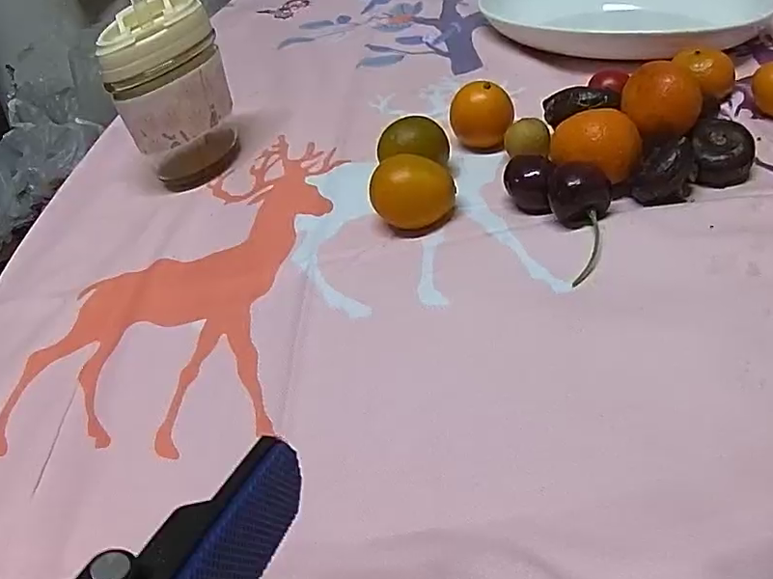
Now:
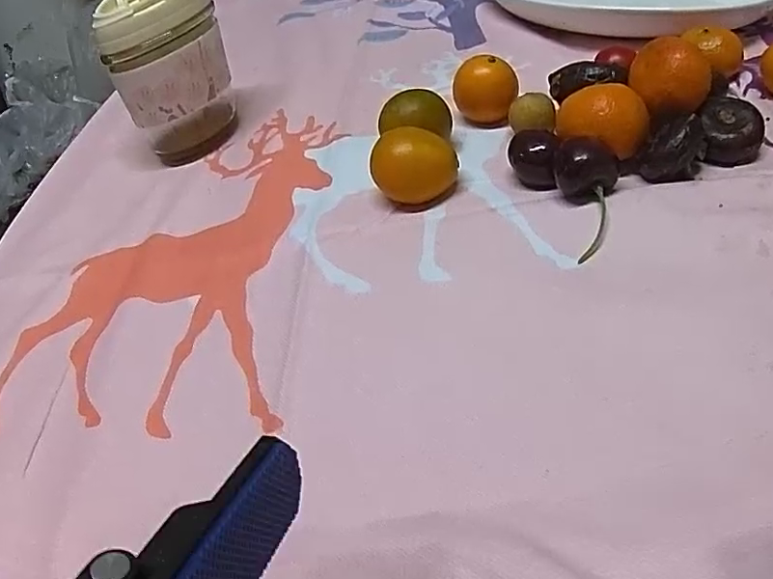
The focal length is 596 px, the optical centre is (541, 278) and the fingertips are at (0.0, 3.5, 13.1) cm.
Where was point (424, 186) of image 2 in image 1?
[422, 212]
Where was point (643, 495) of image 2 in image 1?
[636, 510]
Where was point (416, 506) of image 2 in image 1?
[414, 521]
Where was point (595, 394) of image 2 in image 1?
[589, 413]
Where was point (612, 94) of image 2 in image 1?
[604, 119]
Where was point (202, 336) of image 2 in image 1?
[208, 359]
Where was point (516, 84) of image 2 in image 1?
[512, 109]
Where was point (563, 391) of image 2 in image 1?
[557, 410]
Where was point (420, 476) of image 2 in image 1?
[418, 492]
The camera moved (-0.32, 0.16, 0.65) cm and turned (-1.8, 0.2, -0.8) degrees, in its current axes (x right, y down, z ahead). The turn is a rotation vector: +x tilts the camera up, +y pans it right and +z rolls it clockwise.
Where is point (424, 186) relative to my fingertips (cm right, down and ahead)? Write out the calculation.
In image 1: (422, 212)
Lens distortion: small
Without the rotation = (422, 212) rotated by (1.8, -0.2, 0.8) degrees = (420, 191)
Parallax in y = 191 - 186 = 5 px, too small to triangulate
Depth: about 26.5 cm
Right of the camera = (x - centre x) * depth / focal length = (424 - 541) * 26.5 / 596 = -5.2 cm
Down from the camera = (y - centre y) * depth / focal length = (186 - 278) * 26.5 / 596 = -4.1 cm
Offset = (right, down, depth) - fingertips = (-5.2, -4.1, 26.5) - (0.0, 3.5, 13.1) = (-5.2, -7.6, 13.4) cm
Would closing now pinch that exact spot? no
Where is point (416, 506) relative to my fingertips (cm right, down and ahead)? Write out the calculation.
In image 1: (414, 521)
Lens distortion: too large to triangulate
Depth: about 16.6 cm
Right of the camera: about -3.7 cm
Down from the camera: about 6.8 cm
Offset = (right, down, depth) - fingertips = (-3.7, 6.8, 16.6) - (0.0, 3.5, 13.1) = (-3.7, 3.3, 3.5) cm
Would closing now pinch that exact spot? no
